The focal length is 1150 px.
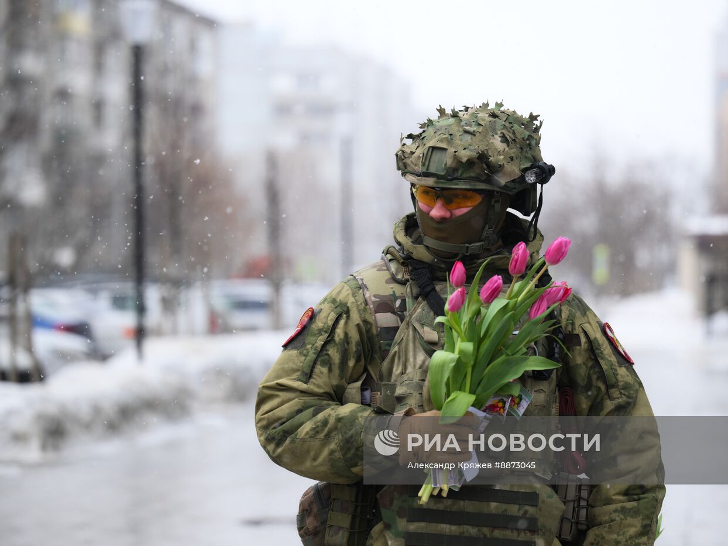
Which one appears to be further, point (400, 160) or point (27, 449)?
point (27, 449)

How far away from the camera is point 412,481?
106 inches

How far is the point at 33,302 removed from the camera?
19482 millimetres

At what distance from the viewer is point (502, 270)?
291cm

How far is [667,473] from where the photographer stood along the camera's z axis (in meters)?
9.53

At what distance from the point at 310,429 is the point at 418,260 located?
0.51 m

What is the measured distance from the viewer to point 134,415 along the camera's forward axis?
12.0m

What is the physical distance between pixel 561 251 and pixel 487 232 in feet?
0.83

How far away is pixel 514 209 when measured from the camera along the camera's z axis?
304 cm

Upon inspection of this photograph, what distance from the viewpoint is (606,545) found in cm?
277

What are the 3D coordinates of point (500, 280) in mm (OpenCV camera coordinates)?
(312, 17, 2617)

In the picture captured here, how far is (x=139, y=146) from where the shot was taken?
45.4 ft

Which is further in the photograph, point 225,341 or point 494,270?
point 225,341

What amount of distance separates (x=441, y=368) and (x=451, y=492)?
331 millimetres

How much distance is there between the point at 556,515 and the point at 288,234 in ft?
112

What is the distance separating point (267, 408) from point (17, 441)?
802cm

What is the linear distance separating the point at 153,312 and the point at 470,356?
27843 millimetres

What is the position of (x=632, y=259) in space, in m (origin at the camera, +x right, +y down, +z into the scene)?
(8.23, -0.41, 35.10)

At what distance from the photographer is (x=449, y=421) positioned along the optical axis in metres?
2.55

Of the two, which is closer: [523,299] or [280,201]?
[523,299]

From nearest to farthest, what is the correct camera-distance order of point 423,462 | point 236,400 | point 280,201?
1. point 423,462
2. point 236,400
3. point 280,201

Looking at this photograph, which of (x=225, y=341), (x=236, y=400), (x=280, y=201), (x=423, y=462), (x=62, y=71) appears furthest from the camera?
(x=62, y=71)

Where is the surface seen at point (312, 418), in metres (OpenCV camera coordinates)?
(-0.12, 0.35, 2.73)
